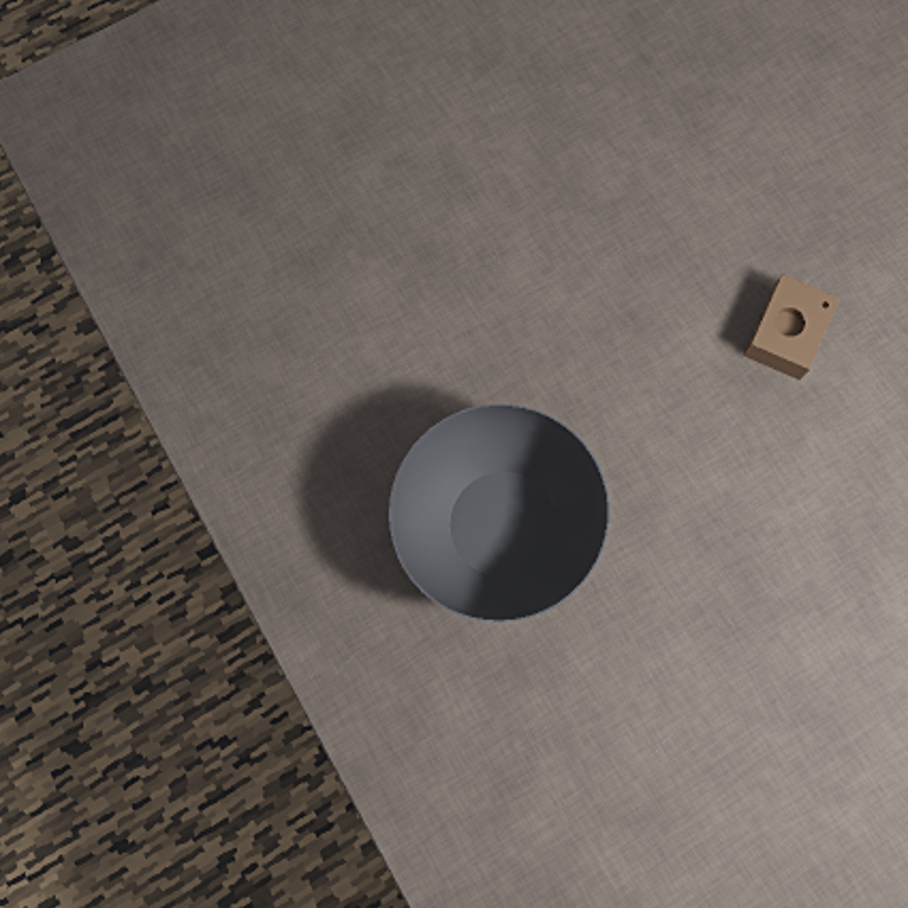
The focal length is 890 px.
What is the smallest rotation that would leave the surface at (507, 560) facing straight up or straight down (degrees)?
0°

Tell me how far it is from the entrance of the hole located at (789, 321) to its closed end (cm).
1.1 centimetres

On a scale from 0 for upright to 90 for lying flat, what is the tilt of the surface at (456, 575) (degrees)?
43°

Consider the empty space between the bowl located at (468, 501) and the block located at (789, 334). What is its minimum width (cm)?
17.4 centimetres

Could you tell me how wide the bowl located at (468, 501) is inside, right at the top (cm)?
16.0 centimetres

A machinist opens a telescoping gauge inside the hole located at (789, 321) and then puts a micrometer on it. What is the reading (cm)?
2.6 centimetres

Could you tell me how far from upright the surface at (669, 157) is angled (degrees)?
90°

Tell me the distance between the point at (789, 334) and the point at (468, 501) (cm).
30.3 centimetres

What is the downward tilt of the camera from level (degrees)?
77°

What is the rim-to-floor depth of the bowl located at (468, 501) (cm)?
7.4 centimetres

